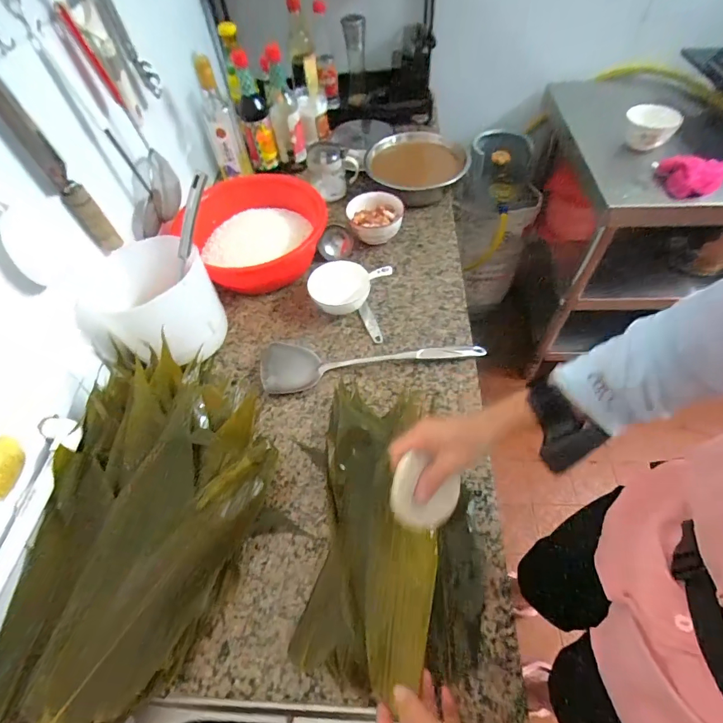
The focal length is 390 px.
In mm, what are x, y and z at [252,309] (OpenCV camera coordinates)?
(-206, -98, 738)

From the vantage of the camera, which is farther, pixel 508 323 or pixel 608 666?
pixel 508 323

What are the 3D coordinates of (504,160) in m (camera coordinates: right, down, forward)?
(0.444, -0.626, 1.215)

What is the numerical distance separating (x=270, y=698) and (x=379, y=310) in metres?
0.56

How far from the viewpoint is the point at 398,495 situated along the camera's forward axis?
1.384 ft

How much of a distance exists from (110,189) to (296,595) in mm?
673

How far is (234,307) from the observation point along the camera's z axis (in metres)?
0.74

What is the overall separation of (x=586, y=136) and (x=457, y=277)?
91.4 centimetres

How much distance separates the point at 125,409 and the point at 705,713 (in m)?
0.61

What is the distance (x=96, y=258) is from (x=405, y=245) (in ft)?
1.80

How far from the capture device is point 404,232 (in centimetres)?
83.4

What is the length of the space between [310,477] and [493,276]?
1.12 m

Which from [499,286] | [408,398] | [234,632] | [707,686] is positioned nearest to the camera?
[707,686]

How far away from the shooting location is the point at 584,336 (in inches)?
50.38

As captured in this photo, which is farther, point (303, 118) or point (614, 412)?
point (303, 118)

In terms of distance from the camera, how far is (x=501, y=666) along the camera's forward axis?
16.52 inches

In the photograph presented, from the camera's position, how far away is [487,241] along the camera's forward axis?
4.297 feet

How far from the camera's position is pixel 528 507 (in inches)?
48.68

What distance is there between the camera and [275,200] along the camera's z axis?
0.82m

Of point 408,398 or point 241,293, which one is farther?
point 241,293

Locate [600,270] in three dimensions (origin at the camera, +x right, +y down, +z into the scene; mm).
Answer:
(659, -250, 1076)

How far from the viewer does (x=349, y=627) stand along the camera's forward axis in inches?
17.43

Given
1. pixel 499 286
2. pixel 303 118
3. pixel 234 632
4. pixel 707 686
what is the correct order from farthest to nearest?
pixel 499 286, pixel 303 118, pixel 234 632, pixel 707 686
